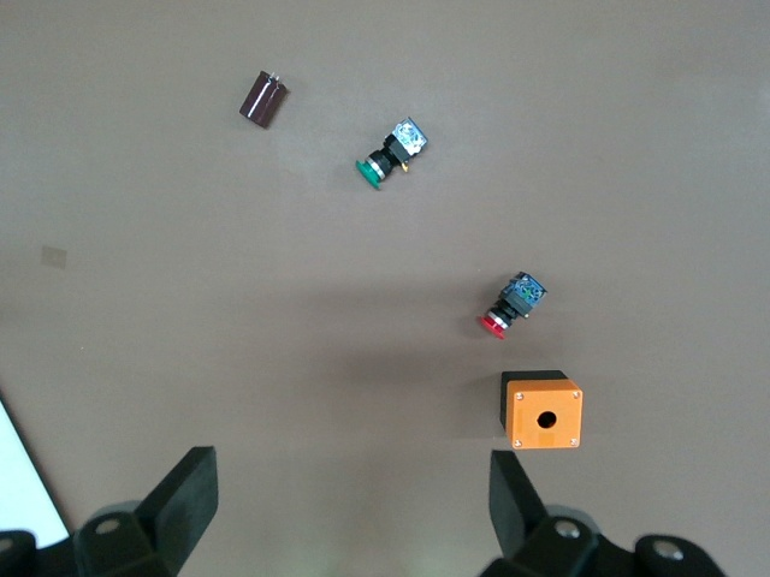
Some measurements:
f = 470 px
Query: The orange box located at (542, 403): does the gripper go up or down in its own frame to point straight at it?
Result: Down.
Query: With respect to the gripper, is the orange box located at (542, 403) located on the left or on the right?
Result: right
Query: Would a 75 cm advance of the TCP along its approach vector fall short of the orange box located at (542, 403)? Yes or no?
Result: No.
